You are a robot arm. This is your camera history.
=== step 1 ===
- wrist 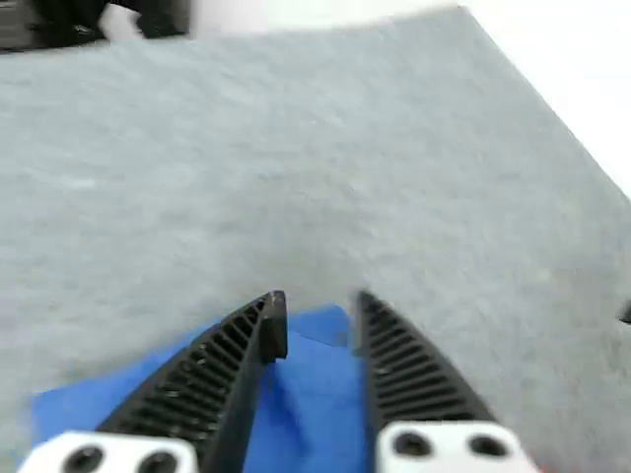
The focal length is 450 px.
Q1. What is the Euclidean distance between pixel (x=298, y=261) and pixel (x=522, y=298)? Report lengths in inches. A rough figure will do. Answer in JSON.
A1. {"result_in": 6}

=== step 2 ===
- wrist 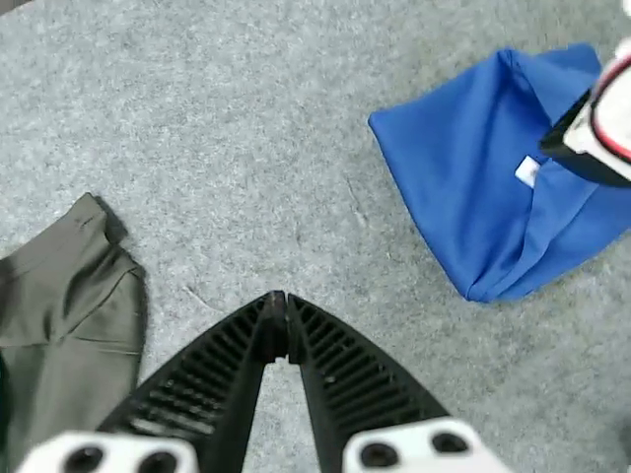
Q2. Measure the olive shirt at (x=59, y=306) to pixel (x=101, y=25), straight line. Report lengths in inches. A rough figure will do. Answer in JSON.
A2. {"result_in": 9}

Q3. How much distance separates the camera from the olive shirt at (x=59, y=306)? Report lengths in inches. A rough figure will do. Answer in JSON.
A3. {"result_in": 13}

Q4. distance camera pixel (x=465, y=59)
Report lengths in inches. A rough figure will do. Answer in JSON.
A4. {"result_in": 13}

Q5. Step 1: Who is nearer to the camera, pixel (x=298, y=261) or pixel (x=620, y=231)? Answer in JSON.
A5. {"result": "pixel (x=298, y=261)"}

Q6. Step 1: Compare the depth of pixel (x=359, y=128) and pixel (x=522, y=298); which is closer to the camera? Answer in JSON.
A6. {"result": "pixel (x=522, y=298)"}

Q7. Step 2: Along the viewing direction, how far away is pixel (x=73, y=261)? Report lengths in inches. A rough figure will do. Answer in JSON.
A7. {"result_in": 13}

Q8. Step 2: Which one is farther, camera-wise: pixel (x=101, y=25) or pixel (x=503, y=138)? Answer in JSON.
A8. {"result": "pixel (x=101, y=25)"}

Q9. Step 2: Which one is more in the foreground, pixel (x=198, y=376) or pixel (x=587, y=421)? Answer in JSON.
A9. {"result": "pixel (x=198, y=376)"}

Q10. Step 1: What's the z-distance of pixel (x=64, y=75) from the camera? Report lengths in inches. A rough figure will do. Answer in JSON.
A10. {"result_in": 12}

